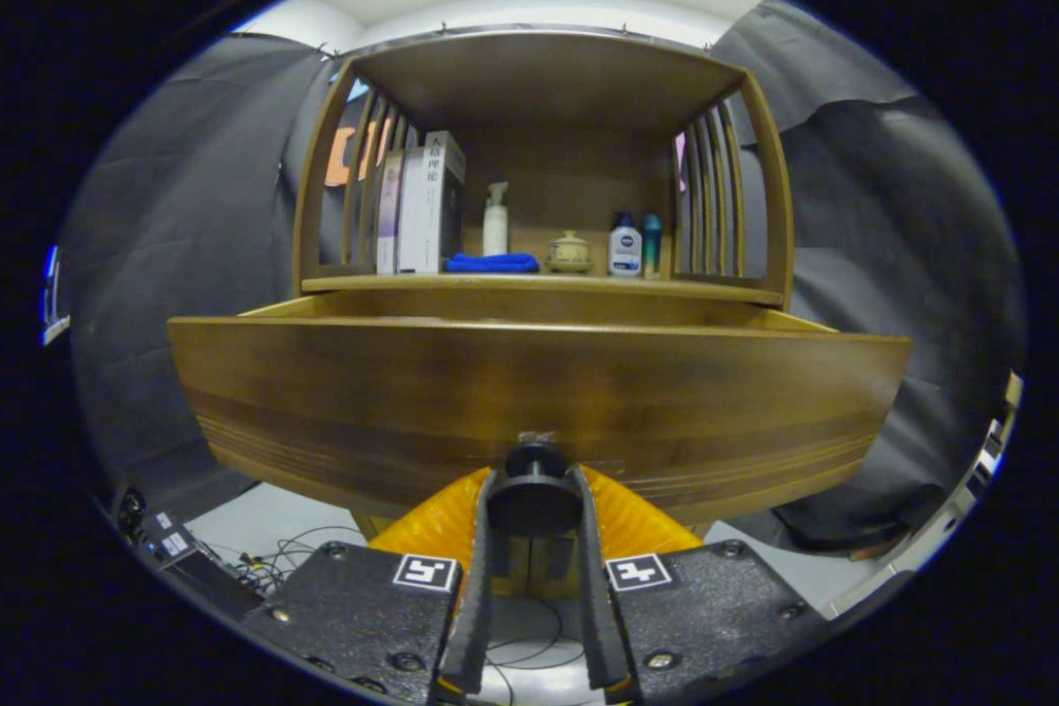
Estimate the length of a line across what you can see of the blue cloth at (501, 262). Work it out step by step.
Physical size ≈ 14.1 cm
Edges: (446, 262), (537, 262)
Size in the image = 537 - 446 = 91 px
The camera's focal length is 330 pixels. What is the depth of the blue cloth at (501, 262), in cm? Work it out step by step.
Distance = focal length · physical size / size in the image = 330 · 14.1 / 91 = 51.1 cm
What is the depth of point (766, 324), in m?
0.283
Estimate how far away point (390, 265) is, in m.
0.472
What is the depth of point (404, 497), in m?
0.148
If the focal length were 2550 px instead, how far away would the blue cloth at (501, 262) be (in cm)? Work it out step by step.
Distance = focal length · physical size / size in the image = 2550 · 14.1 / 91 = 395.1 cm
